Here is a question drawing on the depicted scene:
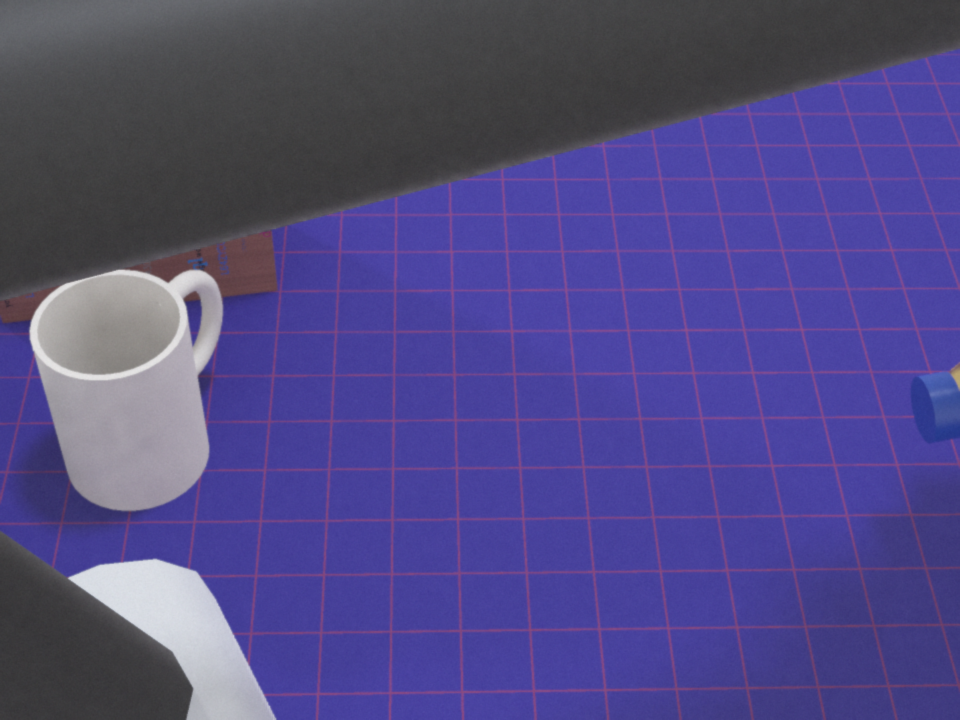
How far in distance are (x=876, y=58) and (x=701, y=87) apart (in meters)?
0.057

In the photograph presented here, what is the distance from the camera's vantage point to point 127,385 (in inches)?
25.95

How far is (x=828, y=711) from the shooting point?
0.655m

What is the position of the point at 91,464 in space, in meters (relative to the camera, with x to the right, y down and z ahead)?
(-0.179, 0.048, 0.698)

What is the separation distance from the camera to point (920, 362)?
798 millimetres

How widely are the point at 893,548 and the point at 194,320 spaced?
37.5 cm

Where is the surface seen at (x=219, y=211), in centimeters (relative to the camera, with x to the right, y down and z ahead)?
(-5.4, -3.1, 31.6)

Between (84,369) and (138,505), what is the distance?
0.234 ft

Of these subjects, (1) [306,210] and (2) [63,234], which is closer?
(2) [63,234]

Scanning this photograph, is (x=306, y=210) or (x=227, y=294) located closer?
(x=306, y=210)

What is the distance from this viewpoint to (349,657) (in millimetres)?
668

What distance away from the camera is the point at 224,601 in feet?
2.252

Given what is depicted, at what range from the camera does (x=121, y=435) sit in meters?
0.681

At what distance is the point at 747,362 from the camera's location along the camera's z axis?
2.610 feet

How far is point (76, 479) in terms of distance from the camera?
28.28 inches

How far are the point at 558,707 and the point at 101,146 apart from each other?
42.2cm

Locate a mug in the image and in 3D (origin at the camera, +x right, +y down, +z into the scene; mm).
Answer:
(141, 409), at (-150, 22, 673)

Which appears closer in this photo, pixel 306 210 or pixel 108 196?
pixel 108 196
